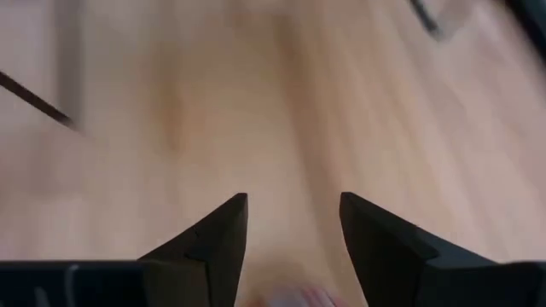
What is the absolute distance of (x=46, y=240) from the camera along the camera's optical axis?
238 mm

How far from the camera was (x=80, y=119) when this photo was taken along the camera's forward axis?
0.28m

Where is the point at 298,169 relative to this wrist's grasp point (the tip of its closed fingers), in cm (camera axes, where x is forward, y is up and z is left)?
(14.8, 0.5, -1.4)

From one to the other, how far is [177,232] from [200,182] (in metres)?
0.05

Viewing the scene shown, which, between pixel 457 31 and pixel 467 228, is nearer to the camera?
pixel 467 228

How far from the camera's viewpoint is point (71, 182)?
25.7 cm

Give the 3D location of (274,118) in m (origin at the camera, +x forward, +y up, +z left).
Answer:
(0.277, 0.037, -0.003)

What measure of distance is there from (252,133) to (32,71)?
0.853 ft

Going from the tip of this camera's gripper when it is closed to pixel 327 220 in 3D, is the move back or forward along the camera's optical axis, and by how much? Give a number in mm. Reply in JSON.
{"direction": "forward", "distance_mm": 131}

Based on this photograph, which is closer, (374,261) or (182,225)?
(374,261)

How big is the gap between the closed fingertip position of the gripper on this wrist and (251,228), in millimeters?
140

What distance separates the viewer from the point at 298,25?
0.32 metres

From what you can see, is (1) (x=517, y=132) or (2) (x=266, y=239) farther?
(1) (x=517, y=132)

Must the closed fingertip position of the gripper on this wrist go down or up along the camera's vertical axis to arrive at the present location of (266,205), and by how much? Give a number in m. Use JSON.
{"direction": "down", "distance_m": 0.026}

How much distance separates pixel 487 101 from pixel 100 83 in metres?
0.41

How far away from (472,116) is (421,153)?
70 mm

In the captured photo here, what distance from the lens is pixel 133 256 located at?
0.23m

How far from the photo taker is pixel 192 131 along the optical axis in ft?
0.90

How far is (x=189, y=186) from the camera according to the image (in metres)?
0.25

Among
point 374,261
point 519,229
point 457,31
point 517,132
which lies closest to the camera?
point 374,261

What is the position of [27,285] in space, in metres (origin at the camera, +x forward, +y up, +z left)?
(0.035, -0.017, 0.031)

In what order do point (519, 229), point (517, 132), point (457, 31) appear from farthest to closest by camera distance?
point (457, 31), point (517, 132), point (519, 229)

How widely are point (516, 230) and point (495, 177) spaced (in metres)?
0.05

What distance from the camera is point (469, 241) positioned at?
0.23m

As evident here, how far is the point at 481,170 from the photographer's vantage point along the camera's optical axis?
0.25 m

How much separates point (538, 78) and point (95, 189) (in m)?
0.46

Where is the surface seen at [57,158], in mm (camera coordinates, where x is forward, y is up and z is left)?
(266, -3, 209)
